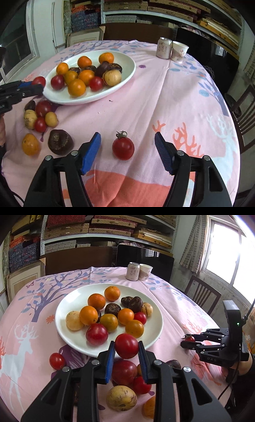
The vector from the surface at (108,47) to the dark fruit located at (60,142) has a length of 49.8 cm.
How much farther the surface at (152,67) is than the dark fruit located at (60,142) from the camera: 18.3 cm.
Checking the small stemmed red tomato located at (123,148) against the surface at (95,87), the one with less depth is the small stemmed red tomato located at (123,148).
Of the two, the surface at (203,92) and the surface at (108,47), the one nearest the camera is the surface at (203,92).
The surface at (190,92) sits 20.6 cm from the camera.
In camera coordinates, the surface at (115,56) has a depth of 28.5 cm.
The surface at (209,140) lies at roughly 13.2 cm from the camera.
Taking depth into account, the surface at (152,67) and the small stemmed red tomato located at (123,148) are 27.2 cm apart.
